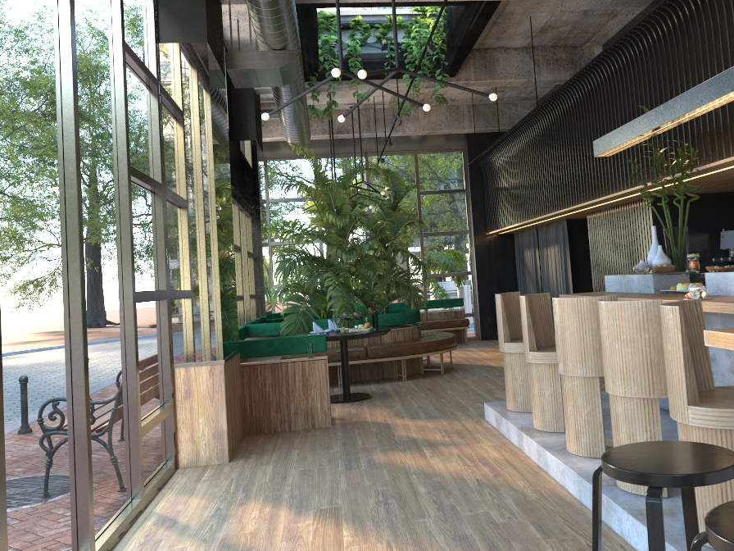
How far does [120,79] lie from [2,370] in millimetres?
2475

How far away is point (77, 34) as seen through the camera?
4.04 metres

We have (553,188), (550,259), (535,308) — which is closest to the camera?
(535,308)

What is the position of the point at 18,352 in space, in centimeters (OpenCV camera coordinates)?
(-142, 31, 314)

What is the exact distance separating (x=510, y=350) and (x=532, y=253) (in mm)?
6829

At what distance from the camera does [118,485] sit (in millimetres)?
4439

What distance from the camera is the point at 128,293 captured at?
15.5 feet

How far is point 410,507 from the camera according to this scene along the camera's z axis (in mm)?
4240

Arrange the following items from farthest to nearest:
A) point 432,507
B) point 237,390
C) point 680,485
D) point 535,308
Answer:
point 237,390, point 535,308, point 432,507, point 680,485

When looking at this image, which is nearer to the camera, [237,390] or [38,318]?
[38,318]

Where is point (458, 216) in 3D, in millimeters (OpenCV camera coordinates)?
(1797, -1153, 14192)

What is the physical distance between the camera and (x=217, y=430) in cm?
575

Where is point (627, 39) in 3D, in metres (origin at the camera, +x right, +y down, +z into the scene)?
(2.55, -2.31, 6.83)

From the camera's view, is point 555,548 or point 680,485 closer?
point 680,485

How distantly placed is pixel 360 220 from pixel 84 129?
21.0 ft

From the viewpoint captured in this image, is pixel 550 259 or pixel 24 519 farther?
pixel 550 259

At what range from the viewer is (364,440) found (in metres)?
6.10

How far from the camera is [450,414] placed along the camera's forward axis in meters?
6.90

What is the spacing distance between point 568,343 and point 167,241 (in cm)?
314

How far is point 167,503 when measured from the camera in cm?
481

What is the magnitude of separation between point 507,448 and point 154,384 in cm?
260

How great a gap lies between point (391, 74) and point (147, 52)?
1.90 meters

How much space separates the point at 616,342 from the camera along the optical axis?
3.63 m
